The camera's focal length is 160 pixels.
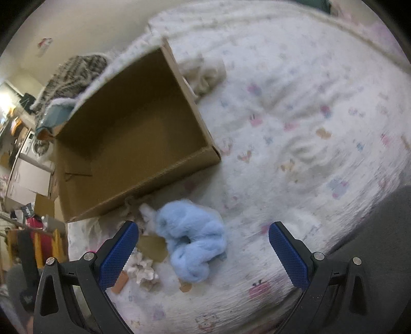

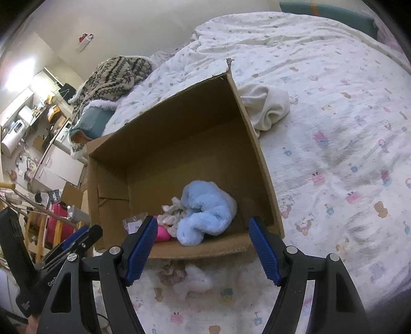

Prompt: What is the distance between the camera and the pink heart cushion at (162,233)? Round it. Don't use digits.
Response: Twenty-four centimetres

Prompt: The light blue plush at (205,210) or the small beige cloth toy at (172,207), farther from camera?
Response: The small beige cloth toy

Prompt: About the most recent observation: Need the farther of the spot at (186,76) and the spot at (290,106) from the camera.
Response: The spot at (186,76)

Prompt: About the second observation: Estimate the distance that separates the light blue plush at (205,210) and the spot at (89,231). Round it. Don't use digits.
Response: Fifteen centimetres

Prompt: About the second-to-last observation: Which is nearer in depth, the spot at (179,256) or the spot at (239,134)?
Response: The spot at (179,256)

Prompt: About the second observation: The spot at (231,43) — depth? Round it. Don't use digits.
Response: Sixty centimetres

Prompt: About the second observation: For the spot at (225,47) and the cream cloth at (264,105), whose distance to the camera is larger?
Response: The spot at (225,47)

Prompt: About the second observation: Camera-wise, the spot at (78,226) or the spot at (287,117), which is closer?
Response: The spot at (287,117)

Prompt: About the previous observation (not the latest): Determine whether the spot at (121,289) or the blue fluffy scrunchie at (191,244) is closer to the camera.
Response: The blue fluffy scrunchie at (191,244)

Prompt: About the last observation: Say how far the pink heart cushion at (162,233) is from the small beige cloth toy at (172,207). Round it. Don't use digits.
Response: Five centimetres

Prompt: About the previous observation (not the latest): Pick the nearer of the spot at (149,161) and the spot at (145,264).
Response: The spot at (145,264)

